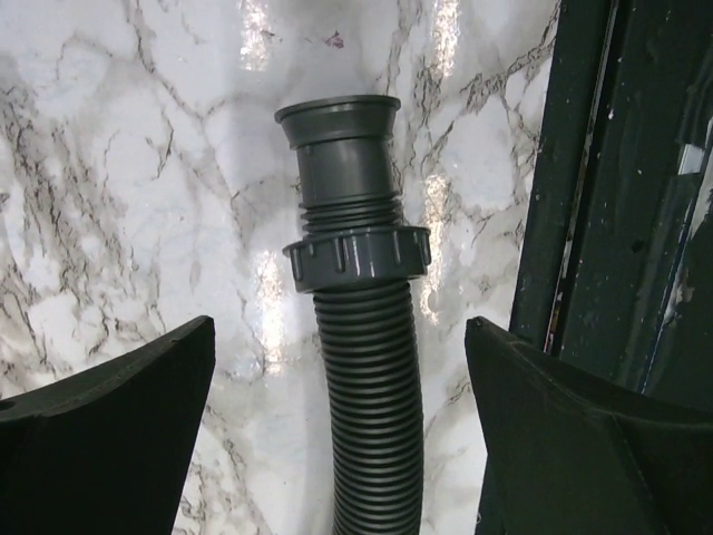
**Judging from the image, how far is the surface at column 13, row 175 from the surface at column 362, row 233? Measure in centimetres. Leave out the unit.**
18.1

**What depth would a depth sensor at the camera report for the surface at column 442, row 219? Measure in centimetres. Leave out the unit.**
23.9

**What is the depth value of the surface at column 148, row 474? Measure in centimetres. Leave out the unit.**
10.1

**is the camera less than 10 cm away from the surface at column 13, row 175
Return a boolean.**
False

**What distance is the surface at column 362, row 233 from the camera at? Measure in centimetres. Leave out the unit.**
17.4

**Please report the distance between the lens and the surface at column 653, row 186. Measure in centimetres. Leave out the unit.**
24.3

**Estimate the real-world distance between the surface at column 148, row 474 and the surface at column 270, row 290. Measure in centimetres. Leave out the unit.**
14.8

